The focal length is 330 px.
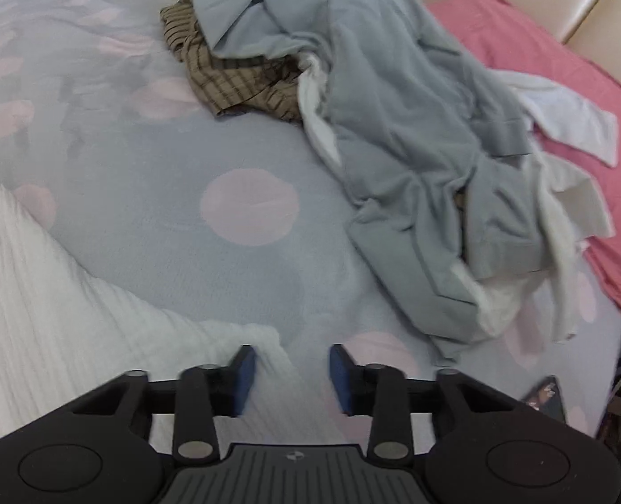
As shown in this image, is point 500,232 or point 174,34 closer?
point 500,232

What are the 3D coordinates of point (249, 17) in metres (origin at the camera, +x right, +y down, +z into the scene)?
(-0.049, -0.205, 0.231)

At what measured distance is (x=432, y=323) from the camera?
190 mm

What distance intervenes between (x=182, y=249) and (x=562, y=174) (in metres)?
0.29

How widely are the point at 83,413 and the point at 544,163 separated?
0.30 meters

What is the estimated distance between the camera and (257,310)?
18.7 cm

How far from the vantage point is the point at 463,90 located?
21.1cm

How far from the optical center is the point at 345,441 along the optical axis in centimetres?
16.2

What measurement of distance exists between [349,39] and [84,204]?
22.4cm

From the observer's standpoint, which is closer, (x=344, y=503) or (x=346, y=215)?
(x=344, y=503)

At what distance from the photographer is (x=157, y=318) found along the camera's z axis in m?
0.17

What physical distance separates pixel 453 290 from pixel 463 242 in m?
0.03

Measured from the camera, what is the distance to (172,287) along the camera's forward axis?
17.8cm

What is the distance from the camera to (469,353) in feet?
0.70

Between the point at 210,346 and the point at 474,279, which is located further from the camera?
the point at 474,279

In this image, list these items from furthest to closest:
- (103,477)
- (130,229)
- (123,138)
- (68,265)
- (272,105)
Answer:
(272,105) > (123,138) > (130,229) > (68,265) > (103,477)

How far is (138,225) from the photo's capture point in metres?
0.19

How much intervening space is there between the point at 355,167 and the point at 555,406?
27.0cm

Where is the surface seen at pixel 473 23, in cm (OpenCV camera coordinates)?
(27.3, -38.3, 40.4)

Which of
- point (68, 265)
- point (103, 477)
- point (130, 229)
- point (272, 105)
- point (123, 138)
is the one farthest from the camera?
point (272, 105)

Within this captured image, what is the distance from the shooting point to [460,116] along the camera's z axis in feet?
0.70

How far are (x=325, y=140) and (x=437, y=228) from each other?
0.346 feet

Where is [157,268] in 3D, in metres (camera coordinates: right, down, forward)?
(-0.090, 0.009, 0.181)
